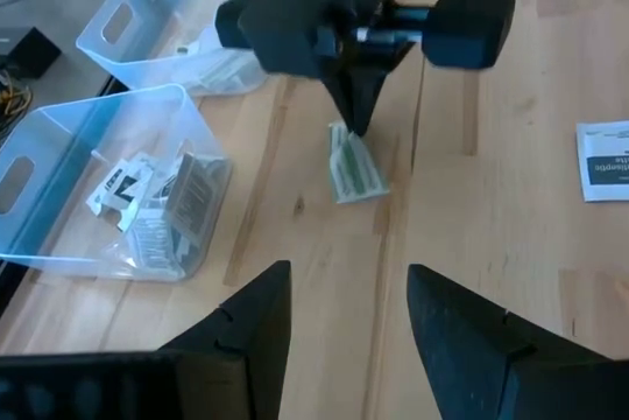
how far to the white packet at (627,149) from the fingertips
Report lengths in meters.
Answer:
0.22 meters
